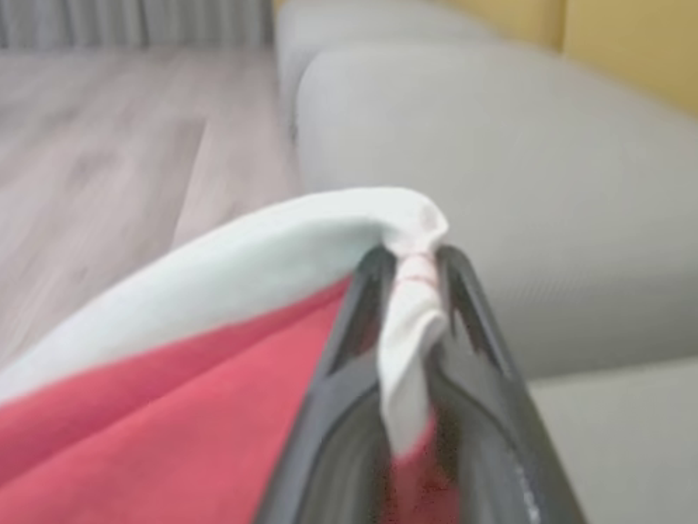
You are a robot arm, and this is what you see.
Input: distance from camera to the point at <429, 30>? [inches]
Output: 67
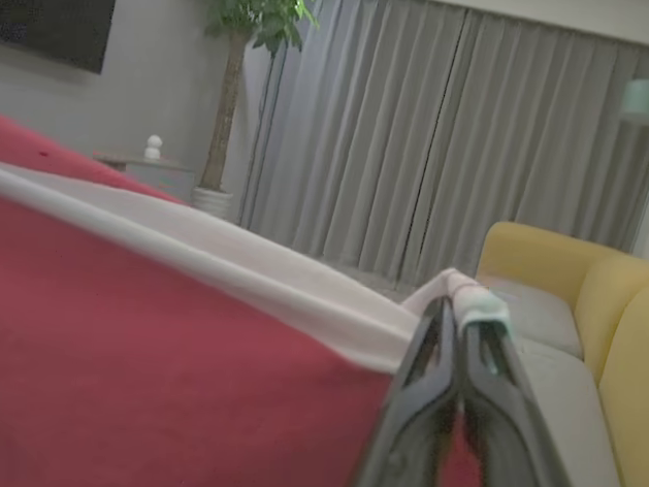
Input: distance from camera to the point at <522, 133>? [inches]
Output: 134
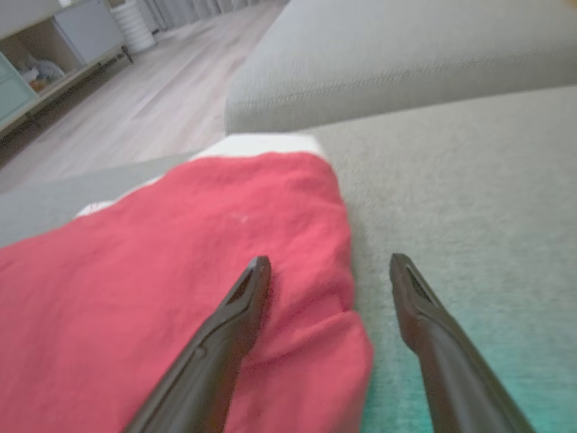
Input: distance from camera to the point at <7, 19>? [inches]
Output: 83
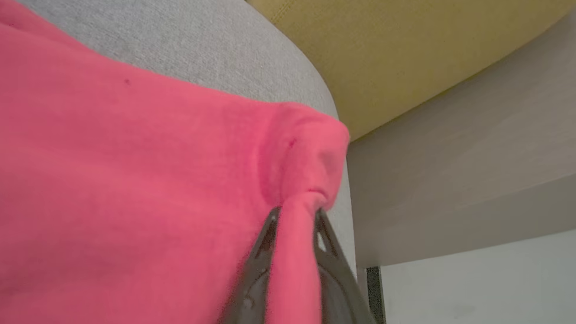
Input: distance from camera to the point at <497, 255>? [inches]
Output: 22
